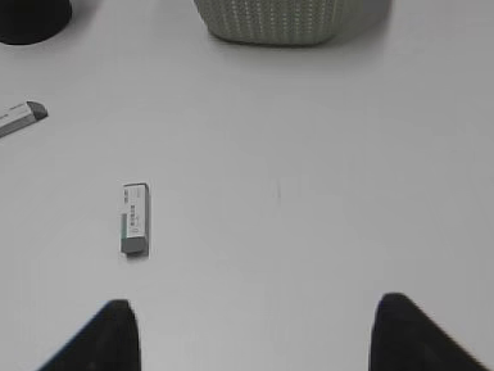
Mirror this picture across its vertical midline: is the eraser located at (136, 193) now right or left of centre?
right
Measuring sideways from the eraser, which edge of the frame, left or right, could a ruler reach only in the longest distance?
right
